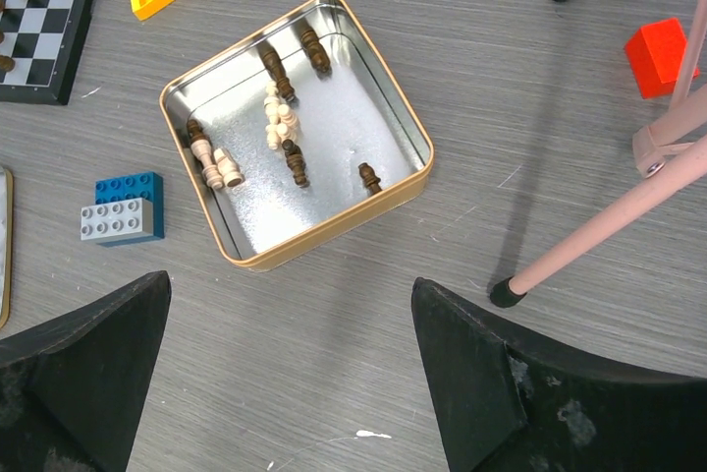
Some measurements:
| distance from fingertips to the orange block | 371 millimetres |
